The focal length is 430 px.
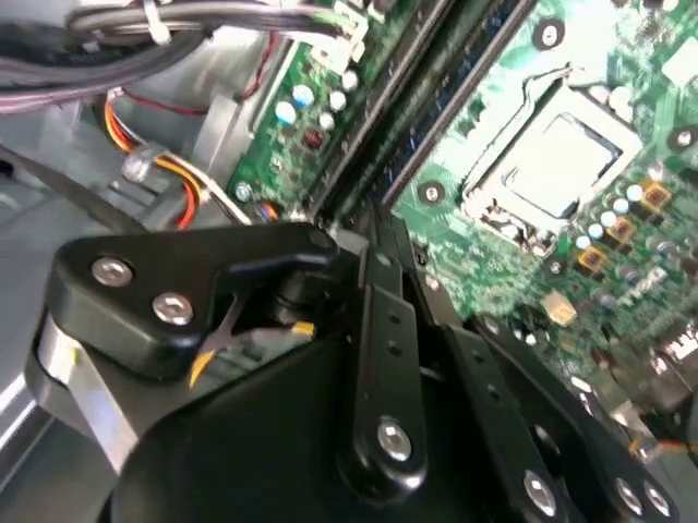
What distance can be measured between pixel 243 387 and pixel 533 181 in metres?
0.160

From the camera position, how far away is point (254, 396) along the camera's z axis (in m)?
0.069

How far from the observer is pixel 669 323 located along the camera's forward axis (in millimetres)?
229

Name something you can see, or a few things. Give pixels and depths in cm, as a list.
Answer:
- CPU socket (555, 163): 18.2 cm
- green motherboard (514, 65): 16.7 cm

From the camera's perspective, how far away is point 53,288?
0.232 feet

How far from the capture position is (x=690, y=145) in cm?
18.1

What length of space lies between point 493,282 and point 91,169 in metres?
0.189

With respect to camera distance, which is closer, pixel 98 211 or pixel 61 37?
pixel 61 37

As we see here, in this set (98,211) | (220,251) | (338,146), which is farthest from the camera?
(338,146)

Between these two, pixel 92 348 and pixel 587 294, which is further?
pixel 587 294

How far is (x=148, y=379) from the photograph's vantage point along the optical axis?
2.85 inches

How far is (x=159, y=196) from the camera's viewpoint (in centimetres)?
17.1

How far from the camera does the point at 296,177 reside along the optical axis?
19.3cm

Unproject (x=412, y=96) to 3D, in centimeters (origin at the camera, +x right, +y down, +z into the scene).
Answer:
(2.6, -6.4, 17.0)

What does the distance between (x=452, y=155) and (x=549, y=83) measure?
0.150ft

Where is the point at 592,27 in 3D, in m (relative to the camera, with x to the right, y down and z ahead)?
(0.092, -0.086, 0.160)

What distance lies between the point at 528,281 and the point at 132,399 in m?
0.197

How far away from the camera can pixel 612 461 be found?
87 mm
